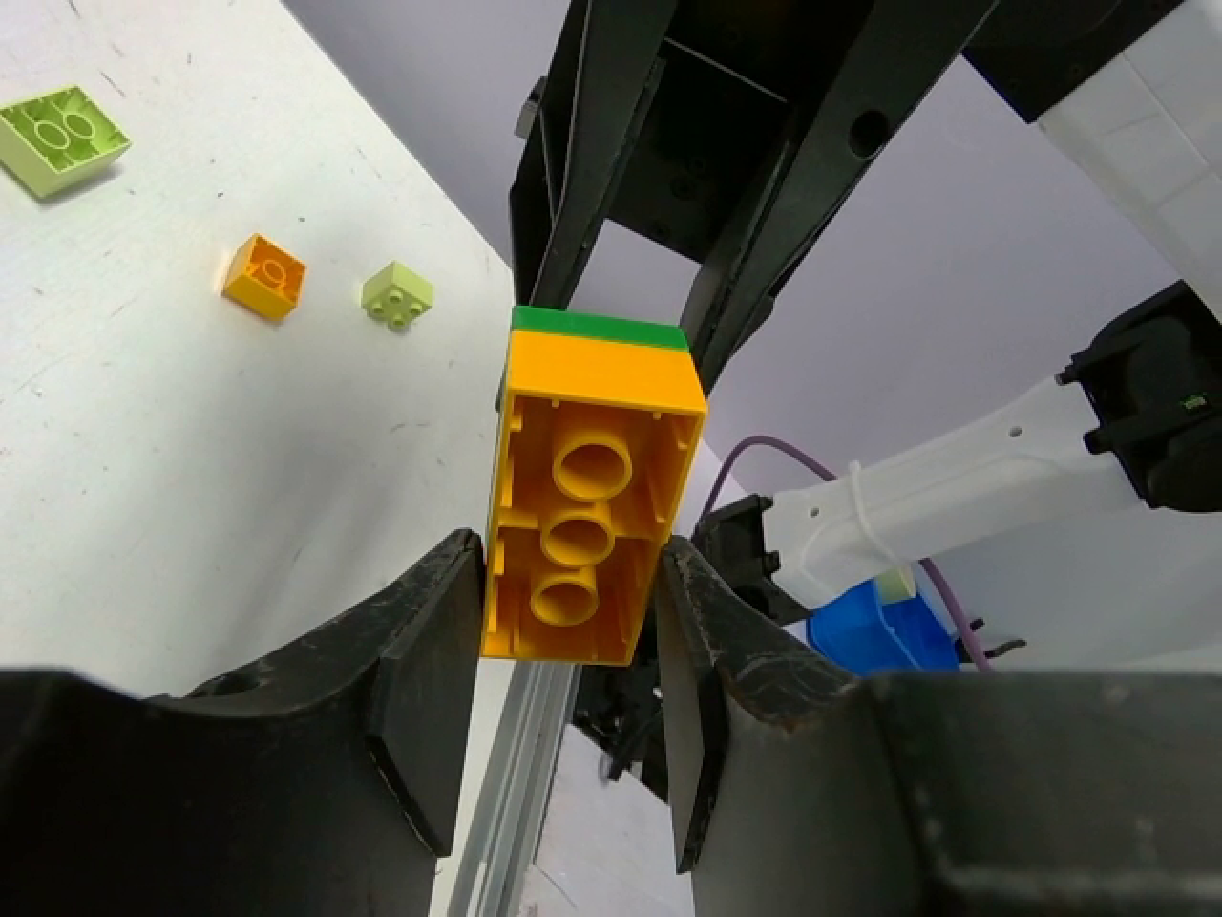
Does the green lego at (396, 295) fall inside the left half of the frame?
yes

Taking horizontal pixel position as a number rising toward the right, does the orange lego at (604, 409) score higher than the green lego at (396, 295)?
yes

